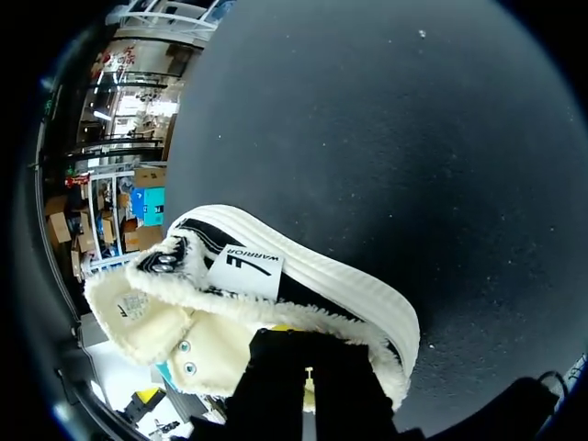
**Question:** Ranking the point at (274, 342) and the point at (186, 312) by distance from the camera, which comes out farther?
A. the point at (186, 312)
B. the point at (274, 342)
**Answer:** A

**Question:** How much distance separates the camera from the point at (385, 310)?
A. 9 millimetres
B. 81 millimetres
C. 39 millimetres
D. 19 millimetres
**Answer:** B

**Question:** What's the camera depth reading for the point at (156, 209)?
A. 329 millimetres
B. 1050 millimetres
C. 588 millimetres
D. 1876 millimetres
**Answer:** B

**Question:** Assess if the point at (166, 157) is at a larger distance from the camera than the point at (285, 84).
A. Yes
B. No
**Answer:** A

**Question:** What's the distance to the point at (286, 178) from the camera position?
A. 128 millimetres
B. 79 millimetres
C. 30 millimetres
D. 48 millimetres
**Answer:** A

**Question:** Measure how far the point at (286, 178) and the point at (186, 312) are from each other.
A. 222 millimetres
B. 130 millimetres
**Answer:** B

**Question:** how far is the point at (385, 310) from the point at (285, 84) in real life
A. 108 millimetres
B. 165 millimetres
C. 70 millimetres
**Answer:** B

